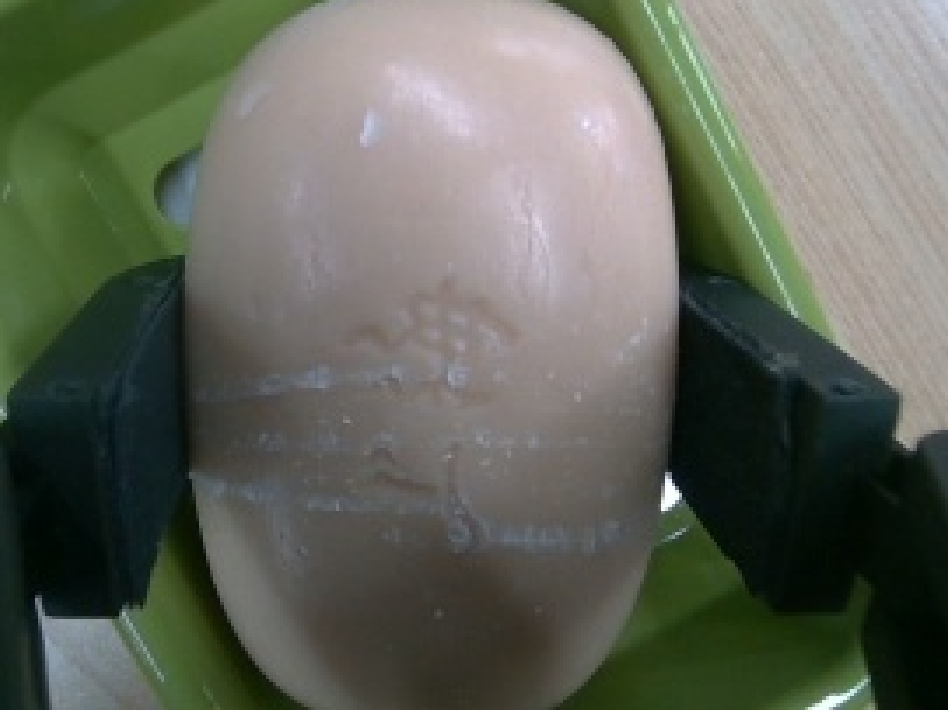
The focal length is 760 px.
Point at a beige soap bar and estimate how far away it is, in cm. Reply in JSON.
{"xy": [432, 246], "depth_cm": 7.5}
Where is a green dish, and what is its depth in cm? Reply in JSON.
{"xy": [47, 71], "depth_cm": 9.8}
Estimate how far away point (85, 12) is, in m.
0.092
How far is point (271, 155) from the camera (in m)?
0.077
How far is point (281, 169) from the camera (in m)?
0.077
